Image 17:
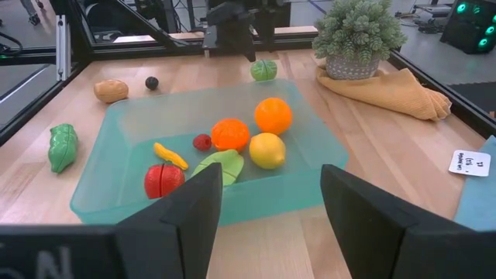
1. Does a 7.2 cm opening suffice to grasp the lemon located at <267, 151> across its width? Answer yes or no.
yes
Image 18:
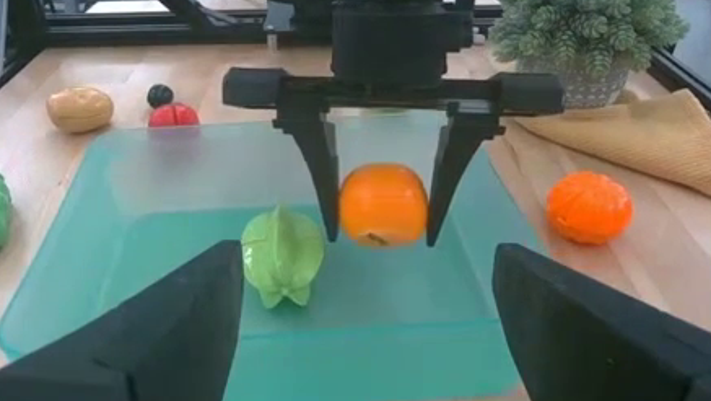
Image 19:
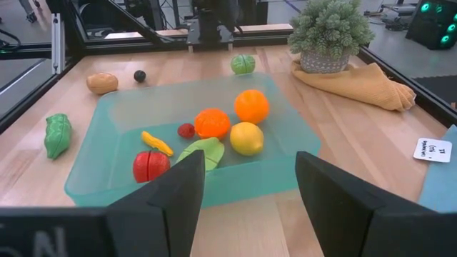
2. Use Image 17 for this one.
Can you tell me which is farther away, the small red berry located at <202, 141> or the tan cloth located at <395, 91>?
Out of the small red berry located at <202, 141> and the tan cloth located at <395, 91>, the one further from the camera is the tan cloth.
